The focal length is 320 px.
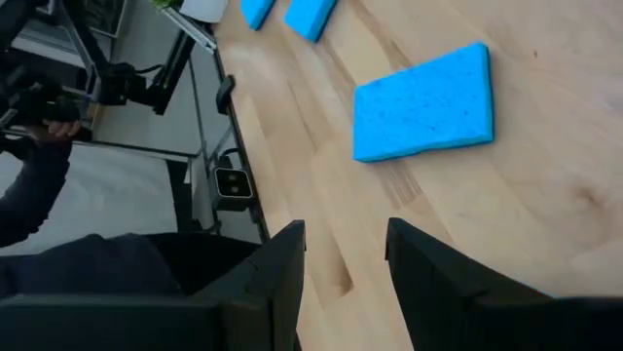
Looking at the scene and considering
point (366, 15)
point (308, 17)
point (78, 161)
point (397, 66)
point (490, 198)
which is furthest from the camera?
point (78, 161)

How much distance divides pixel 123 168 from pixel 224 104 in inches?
87.96

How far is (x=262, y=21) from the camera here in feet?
1.450

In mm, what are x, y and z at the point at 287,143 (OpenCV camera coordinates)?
(-29, -39, 362)

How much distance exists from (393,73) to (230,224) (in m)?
2.046

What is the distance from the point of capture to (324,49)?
1.093 feet

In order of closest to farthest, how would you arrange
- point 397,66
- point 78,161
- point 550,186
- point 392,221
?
point 392,221, point 550,186, point 397,66, point 78,161

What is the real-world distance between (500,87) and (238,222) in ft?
6.551

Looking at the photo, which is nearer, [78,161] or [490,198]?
[490,198]

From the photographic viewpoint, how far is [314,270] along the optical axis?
0.994ft

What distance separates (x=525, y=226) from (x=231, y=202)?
0.291 m

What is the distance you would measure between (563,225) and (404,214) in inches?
3.79

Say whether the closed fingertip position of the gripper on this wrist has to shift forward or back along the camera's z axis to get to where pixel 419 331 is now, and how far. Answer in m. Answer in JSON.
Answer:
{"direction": "back", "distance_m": 0.030}

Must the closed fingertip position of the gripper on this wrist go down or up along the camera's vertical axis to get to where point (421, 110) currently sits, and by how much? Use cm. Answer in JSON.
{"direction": "up", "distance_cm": 6.5}

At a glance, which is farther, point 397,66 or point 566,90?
point 397,66

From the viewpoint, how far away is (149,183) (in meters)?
2.386

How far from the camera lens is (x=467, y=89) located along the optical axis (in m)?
0.197

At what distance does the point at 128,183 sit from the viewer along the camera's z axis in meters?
2.270

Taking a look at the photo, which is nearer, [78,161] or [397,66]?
[397,66]

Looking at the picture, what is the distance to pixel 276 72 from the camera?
0.400 m

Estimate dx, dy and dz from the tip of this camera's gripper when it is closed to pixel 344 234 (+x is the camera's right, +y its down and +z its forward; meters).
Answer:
(0.017, 0.032, 0.171)

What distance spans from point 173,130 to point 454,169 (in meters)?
3.524

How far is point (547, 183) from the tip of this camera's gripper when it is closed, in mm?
135

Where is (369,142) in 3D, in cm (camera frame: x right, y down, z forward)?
(4.4, -2.7, 24.8)

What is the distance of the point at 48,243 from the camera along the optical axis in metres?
1.731

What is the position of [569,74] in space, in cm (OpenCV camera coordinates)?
(14.1, -5.6, 17.1)

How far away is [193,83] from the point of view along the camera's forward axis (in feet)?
10.340
